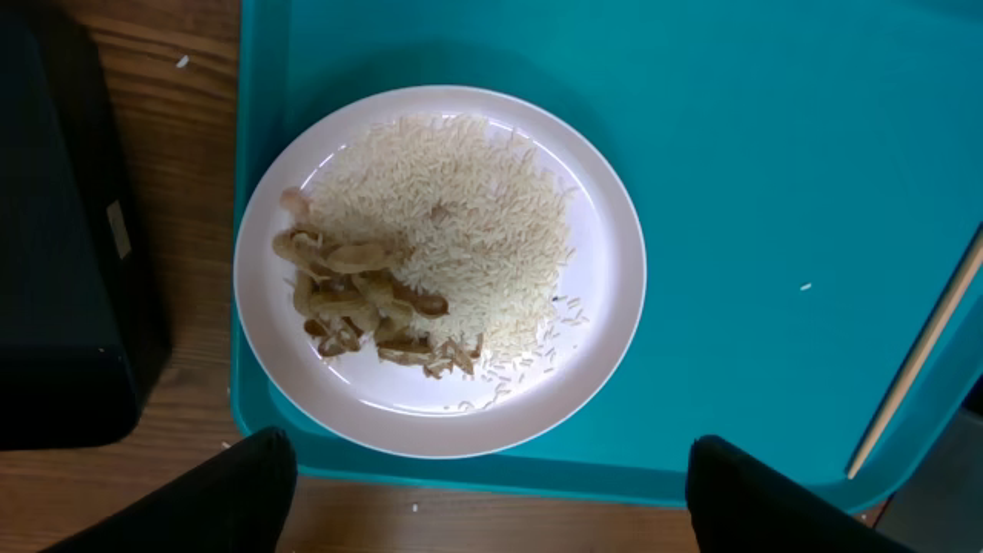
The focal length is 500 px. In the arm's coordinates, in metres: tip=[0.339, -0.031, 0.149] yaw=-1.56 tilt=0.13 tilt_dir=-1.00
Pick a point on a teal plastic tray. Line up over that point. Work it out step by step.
Teal plastic tray: pixel (779, 115)
Going straight down, the gripper lands at: (457, 235)
Error right in the image ≈ 0.149 m
Error up in the image ≈ 0.051 m
Image right, in the arm's axes = (cos(yaw), sin(yaw)) = (cos(-1.56), sin(-1.56)) = (0.011, -1.000)
Image up, in the arm's axes = (-sin(yaw), cos(yaw)) = (1.000, 0.011)
Move = error right * image right + error up * image up = 0.149 * (0.011, -1.000) + 0.051 * (1.000, 0.011) = (0.053, -0.148) m
Target = tip + move = (0.339, -0.031) + (0.053, -0.148) = (0.392, -0.179) m
Length of the move = sqrt(0.053^2 + (-0.148)^2) = 0.157 m
Lined up before moving (within 0.02 m)? 0.157 >= 0.02, so no
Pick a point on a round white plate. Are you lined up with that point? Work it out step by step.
Round white plate: pixel (404, 413)
Going straight down, the gripper lands at: (457, 235)
Error right in the image ≈ -0.030 m
Error up in the image ≈ -0.102 m
Image right, in the arm's axes = (cos(yaw), sin(yaw)) = (cos(-1.56), sin(-1.56)) = (0.011, -1.000)
Image up, in the arm's axes = (-sin(yaw), cos(yaw)) = (1.000, 0.011)
Move = error right * image right + error up * image up = -0.030 * (0.011, -1.000) + (-0.102) * (1.000, 0.011) = (-0.102, 0.029) m
Target = tip + move = (0.339, -0.031) + (-0.102, 0.029) = (0.237, -0.002) m
Length of the move = sqrt((-0.102)^2 + 0.029^2) = 0.106 m
Lined up (within 0.02 m)? 0.106 >= 0.02, so no
